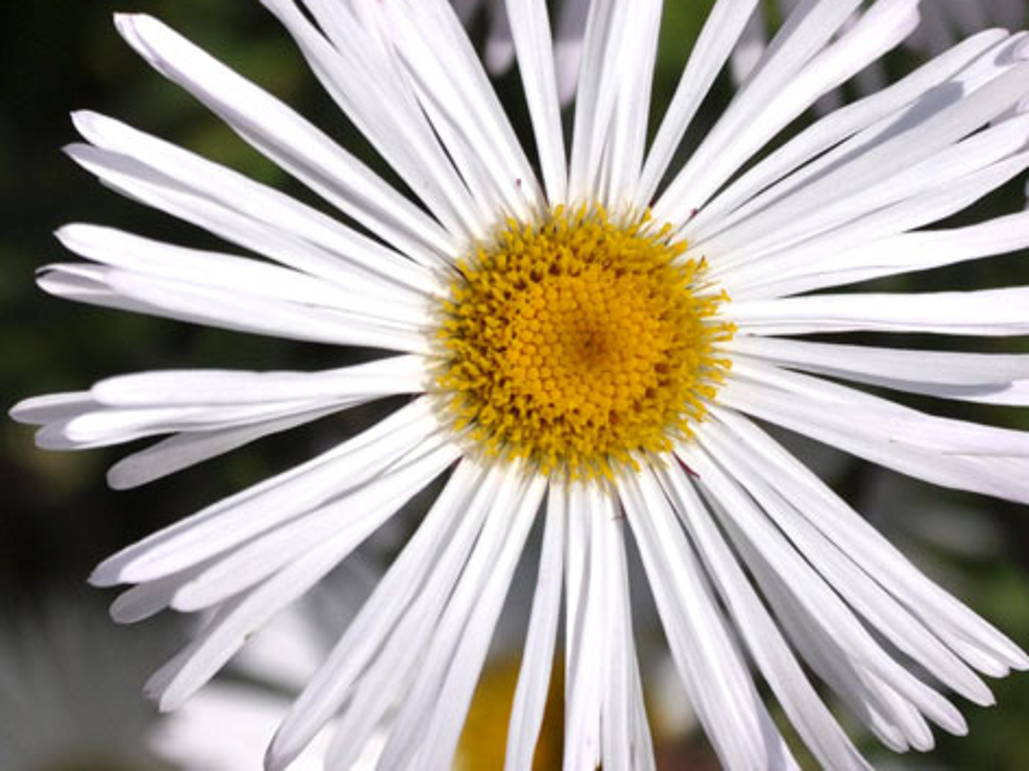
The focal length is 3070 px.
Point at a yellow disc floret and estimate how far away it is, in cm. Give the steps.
Location: (580, 343)
Edge pixels: (441, 364), (729, 323)
Size in the image = √((729 − 441)² + (364 − 323)²) = 291 px
Real size ≈ 1.2 cm
Distance from the camera = focal length × real size ÷ size in the image = 3070 × 1.2 ÷ 291 = 12.7 cm
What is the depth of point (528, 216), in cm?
12.4
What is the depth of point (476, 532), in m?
0.123
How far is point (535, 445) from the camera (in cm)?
12.5
